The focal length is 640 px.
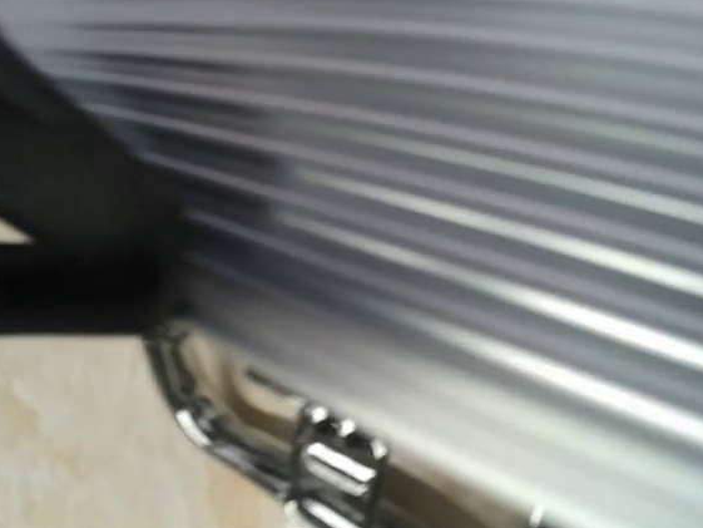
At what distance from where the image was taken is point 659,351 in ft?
0.14

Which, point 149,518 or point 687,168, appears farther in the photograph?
point 149,518

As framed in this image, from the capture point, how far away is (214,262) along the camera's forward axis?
68 mm

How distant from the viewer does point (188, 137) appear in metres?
0.08

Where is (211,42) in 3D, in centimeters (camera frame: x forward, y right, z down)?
(7.7, -1.8, -2.8)

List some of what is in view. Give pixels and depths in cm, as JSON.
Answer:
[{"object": "chrome latch", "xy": [337, 469], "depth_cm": 10.8}]

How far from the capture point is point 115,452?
0.557ft

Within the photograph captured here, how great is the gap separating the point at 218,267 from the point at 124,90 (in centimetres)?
3.5

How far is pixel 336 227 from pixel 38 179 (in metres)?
0.03

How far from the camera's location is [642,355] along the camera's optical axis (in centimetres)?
4.3

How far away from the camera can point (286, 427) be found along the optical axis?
0.446ft

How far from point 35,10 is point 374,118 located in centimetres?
8.5

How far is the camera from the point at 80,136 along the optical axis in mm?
63

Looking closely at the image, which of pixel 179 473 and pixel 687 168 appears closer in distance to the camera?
pixel 687 168

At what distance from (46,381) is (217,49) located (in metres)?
0.16

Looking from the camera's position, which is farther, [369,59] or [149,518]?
[149,518]

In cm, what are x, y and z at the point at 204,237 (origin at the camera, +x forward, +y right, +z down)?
(7.0, -1.6, -0.3)

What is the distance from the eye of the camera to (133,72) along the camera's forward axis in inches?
3.36
